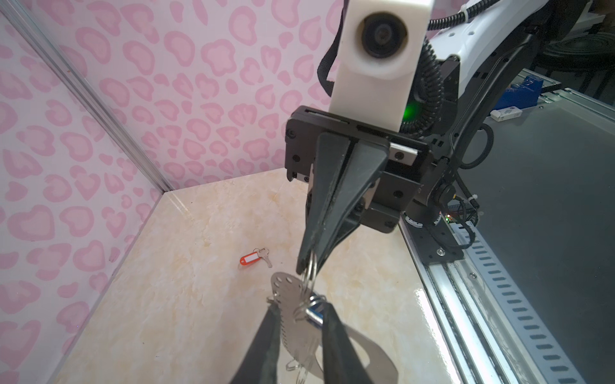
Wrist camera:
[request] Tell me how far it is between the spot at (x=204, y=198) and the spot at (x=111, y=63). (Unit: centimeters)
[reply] My estimate is 39.4 cm.
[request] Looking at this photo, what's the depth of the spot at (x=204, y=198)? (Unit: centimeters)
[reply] It's roughly 67.9 cm from the lens.
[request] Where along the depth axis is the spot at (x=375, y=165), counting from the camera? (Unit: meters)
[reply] Roughly 0.129 m from the viewpoint.
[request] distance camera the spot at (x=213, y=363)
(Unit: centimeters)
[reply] It's roughly 36.6 cm from the lens.
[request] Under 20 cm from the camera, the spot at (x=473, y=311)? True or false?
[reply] False
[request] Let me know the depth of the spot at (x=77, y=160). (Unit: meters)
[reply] It's roughly 0.546 m from the lens.
